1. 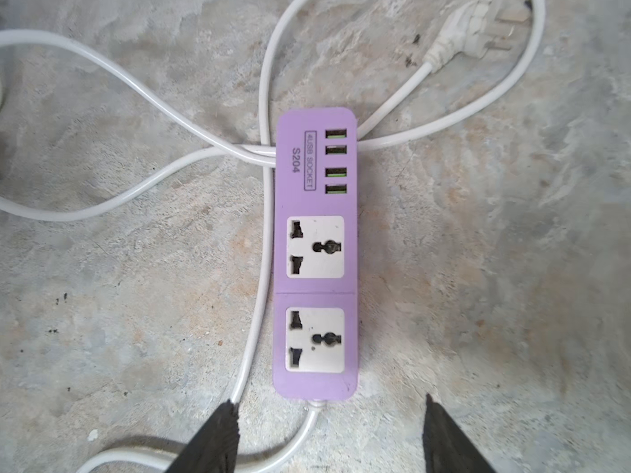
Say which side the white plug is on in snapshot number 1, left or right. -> right
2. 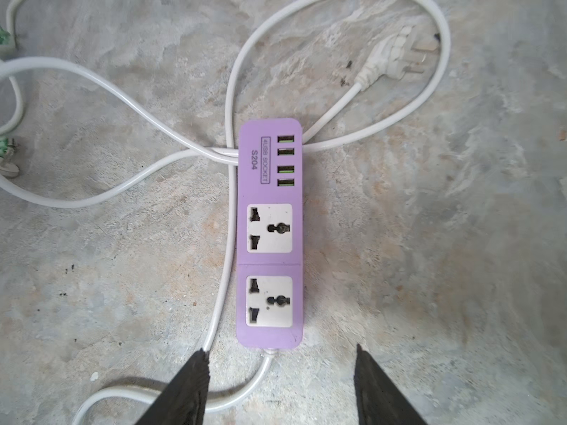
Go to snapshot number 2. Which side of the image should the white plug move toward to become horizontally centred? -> left
